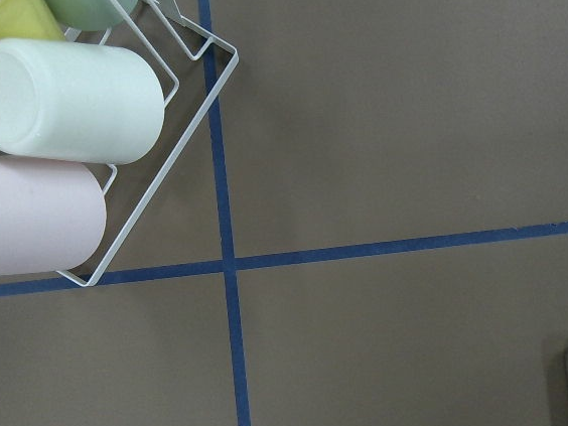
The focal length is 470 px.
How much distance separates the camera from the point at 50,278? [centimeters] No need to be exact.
Approximately 38cm
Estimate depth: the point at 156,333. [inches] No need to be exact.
Approximately 15in
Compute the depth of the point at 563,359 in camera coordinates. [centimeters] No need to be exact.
Approximately 36cm
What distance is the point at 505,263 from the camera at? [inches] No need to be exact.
Approximately 15in
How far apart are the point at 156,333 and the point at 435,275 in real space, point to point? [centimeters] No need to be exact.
Approximately 23cm
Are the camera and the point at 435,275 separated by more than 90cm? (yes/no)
No
